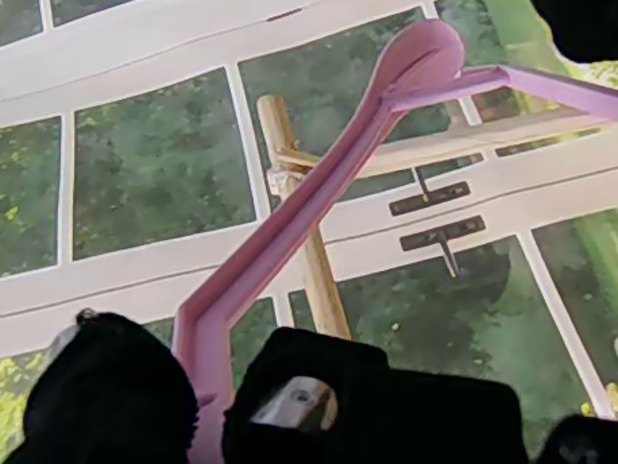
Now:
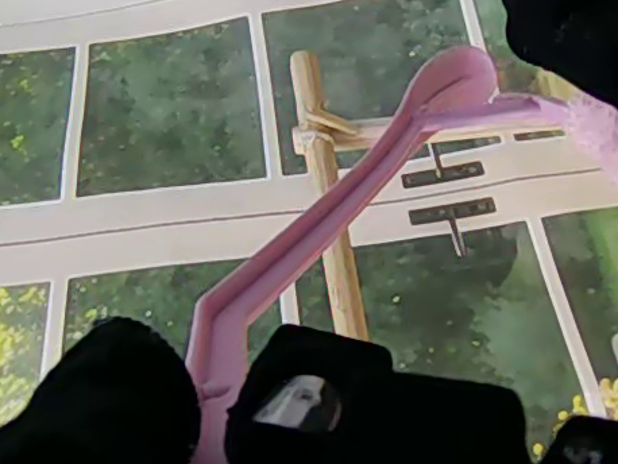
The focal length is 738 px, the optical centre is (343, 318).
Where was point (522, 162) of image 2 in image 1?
[507, 177]
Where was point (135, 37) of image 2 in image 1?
[117, 99]
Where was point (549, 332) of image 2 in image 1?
[551, 342]
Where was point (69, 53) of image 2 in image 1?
[55, 122]
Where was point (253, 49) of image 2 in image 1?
[232, 97]
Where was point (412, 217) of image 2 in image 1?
[403, 244]
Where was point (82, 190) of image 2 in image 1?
[79, 253]
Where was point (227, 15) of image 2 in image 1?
[204, 68]
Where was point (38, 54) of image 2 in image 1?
[25, 126]
